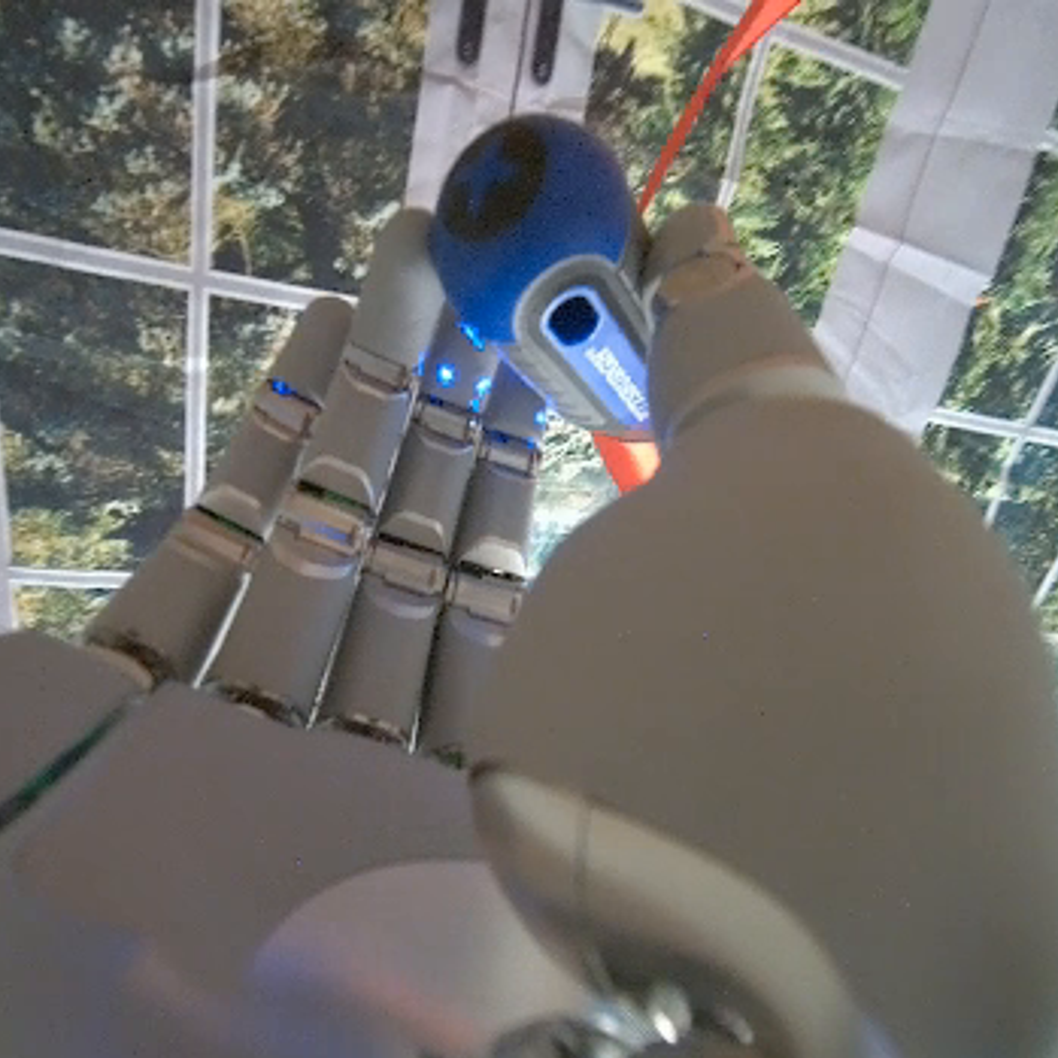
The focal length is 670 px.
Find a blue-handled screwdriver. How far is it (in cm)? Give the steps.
Position in the image: (547, 225)
Opposite edges: (438, 275), (629, 275)
Span in the image = 629 − 438 = 191 px
Real span ≈ 3.0 cm
Depth = focal length × real span ÷ span in the image = 670 × 3.0 ÷ 191 = 10.5 cm
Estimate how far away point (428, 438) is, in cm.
12.6
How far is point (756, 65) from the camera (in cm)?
43.7
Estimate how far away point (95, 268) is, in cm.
39.1
